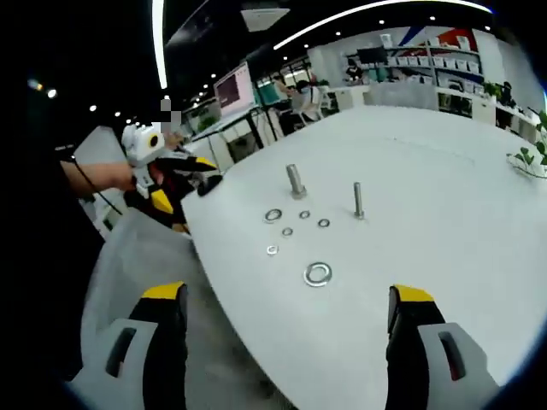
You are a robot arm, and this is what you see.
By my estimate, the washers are 21 centimeters from the camera.
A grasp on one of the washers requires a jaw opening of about 4 centimeters.
